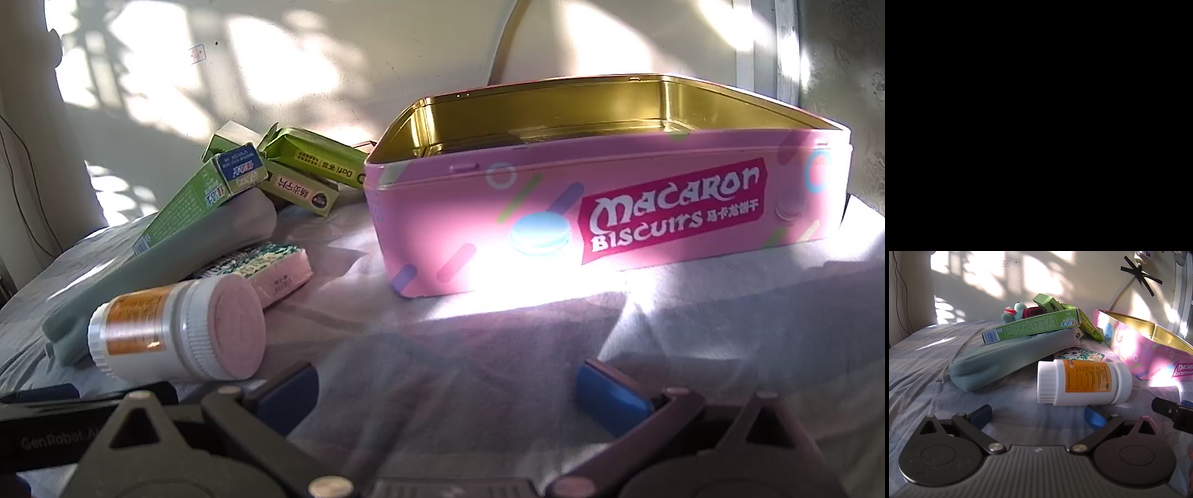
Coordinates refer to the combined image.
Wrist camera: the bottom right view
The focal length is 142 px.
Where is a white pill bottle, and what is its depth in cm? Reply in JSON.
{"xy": [1082, 382], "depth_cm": 13.2}
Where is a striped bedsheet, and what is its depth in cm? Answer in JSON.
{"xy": [917, 365], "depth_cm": 22.4}
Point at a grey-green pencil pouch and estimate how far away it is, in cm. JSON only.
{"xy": [1007, 357], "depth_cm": 16.9}
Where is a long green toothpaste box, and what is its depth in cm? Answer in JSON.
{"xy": [1031, 327], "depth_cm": 24.3}
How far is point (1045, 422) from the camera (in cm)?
14.2
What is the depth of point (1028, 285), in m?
0.42
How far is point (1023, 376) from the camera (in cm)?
20.3
